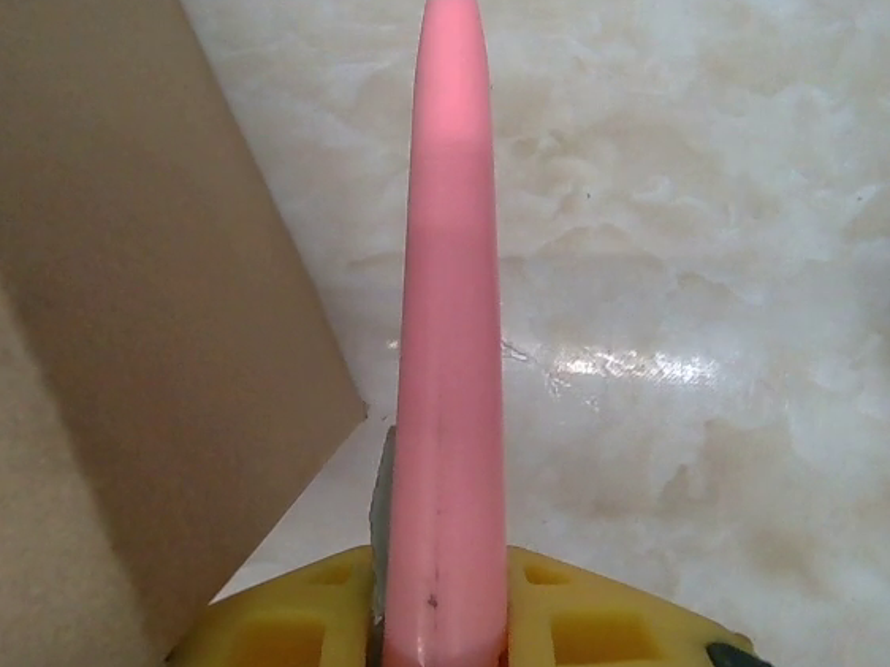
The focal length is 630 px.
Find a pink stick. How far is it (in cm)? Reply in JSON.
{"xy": [447, 598], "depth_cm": 6.7}
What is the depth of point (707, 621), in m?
0.069
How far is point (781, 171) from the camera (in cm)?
20.7
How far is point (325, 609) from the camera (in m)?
0.071
